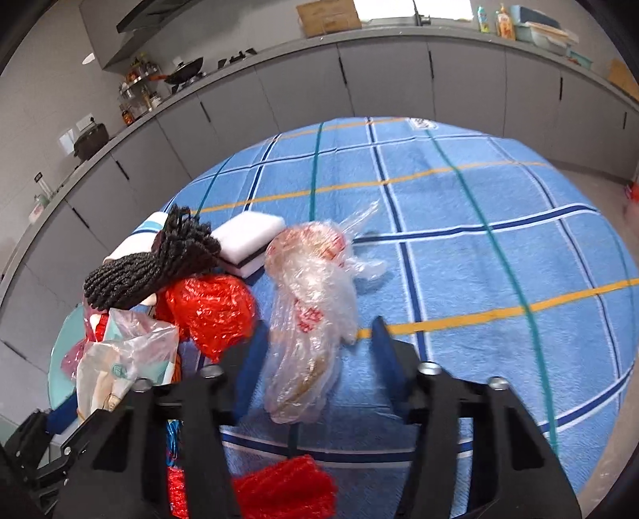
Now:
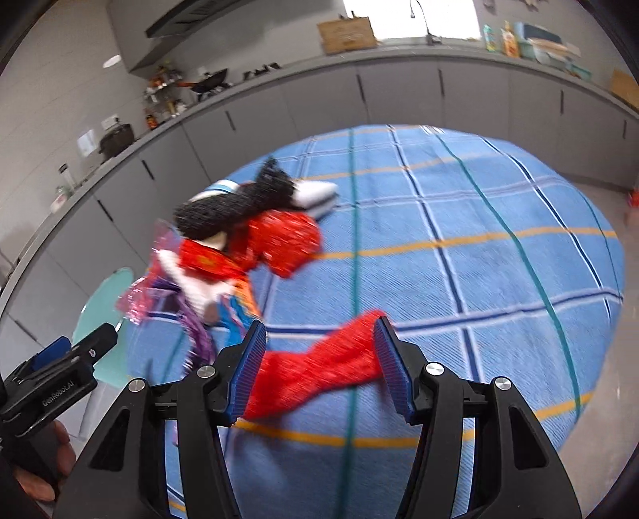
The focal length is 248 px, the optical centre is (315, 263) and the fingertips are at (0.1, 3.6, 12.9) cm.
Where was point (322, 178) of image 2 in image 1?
[274, 201]
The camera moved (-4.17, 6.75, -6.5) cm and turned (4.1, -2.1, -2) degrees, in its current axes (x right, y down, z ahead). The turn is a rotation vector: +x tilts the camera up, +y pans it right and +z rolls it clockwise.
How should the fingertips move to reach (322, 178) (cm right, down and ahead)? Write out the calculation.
In image 1: (274, 201)
Lens distortion: small
With the camera's turn undone = (274, 201) rotated by (-4.1, 2.1, 2) degrees = (286, 219)
Disparity in y = 219 − 178 = 41 px
Pixels from centre = 219 − 263 = -44 px
Depth = (focal length × move down − pixels from centre × move ahead) ÷ disparity = (248 × 6.75 − (-44) × (-6.5)) ÷ 41 = (1674 − 286) ÷ 41 = 1388 ÷ 41 = 33.9 cm
Right of the camera ≈ 0.9 cm
Down from the camera ≈ -12.1 cm
From the fingertips = (right, down, depth) − fingertips = (0.9, -12.1, 33.9) − (0.1, 3.6, 12.9) = (0.8, -15.7, 21.0) cm
Would closing now pinch that exact spot? no
